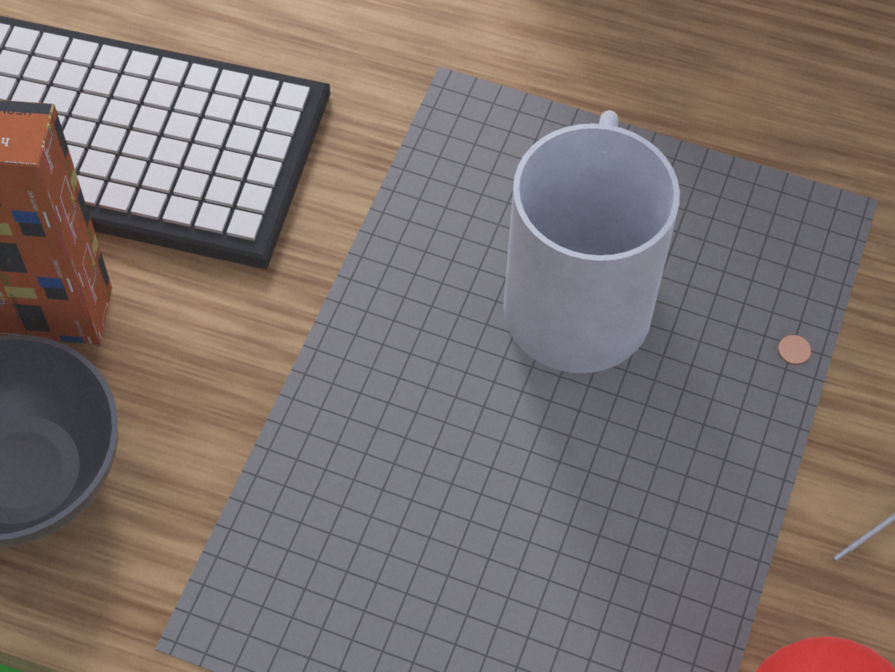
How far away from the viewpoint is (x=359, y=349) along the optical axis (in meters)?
0.899

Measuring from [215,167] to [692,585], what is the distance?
0.361m

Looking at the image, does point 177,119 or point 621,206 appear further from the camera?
point 177,119

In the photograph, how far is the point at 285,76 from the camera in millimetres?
978

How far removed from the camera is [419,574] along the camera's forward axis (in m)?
0.833

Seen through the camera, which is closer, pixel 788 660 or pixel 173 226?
pixel 788 660

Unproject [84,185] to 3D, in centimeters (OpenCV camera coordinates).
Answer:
(-20.8, -8.6, 93.2)

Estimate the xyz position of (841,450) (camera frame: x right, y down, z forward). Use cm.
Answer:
(21.2, 6.2, 87.3)

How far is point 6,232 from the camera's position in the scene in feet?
2.645

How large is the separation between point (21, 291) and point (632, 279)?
0.319 metres

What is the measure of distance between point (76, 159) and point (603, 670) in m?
0.418

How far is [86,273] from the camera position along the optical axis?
857 millimetres

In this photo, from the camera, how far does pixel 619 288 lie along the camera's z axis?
0.821m

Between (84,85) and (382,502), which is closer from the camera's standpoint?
(382,502)

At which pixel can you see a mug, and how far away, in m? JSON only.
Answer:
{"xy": [588, 214], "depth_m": 0.902}

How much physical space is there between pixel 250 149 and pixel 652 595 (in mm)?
346

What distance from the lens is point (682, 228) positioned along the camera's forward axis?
0.942m

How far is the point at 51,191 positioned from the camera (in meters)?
0.780
